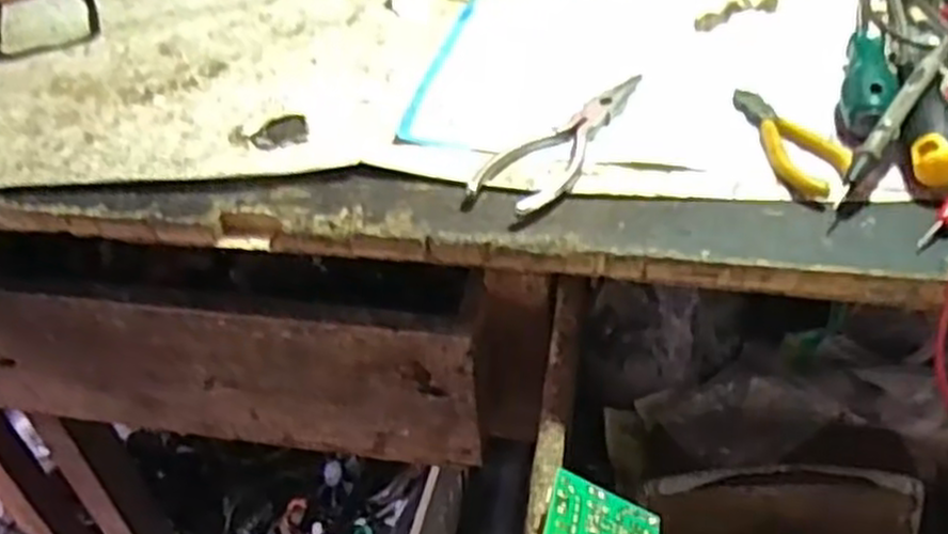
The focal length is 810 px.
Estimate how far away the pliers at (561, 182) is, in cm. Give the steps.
Edge pixels: (467, 182), (642, 78)
Real size across the line of sight ≈ 11.7 cm
Size in the image = √((642 − 467)² + (182 − 78)²) = 204 px
Distance = focal length × real size ÷ size in the image = 810 × 11.7 ÷ 204 = 46.5 cm
